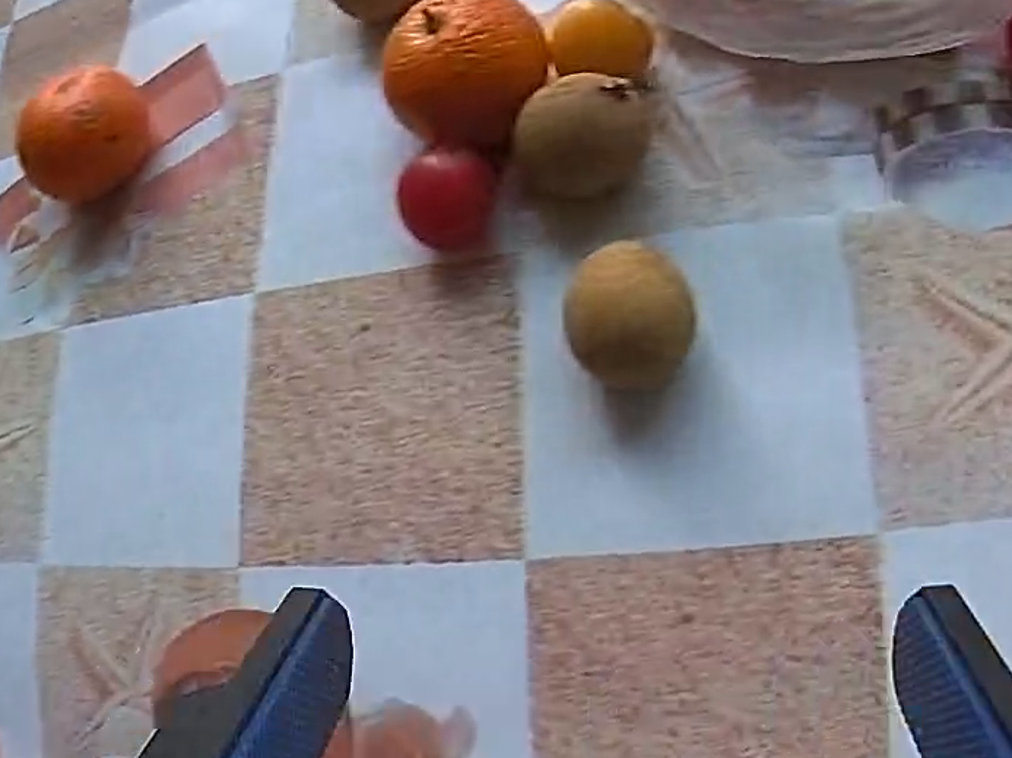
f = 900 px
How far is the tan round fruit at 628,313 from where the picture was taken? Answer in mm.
Approximately 156 millimetres
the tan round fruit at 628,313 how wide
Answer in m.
Approximately 0.024 metres
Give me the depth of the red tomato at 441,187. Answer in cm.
Approximately 17.4 centimetres
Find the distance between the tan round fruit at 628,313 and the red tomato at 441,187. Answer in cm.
Approximately 4.9 centimetres
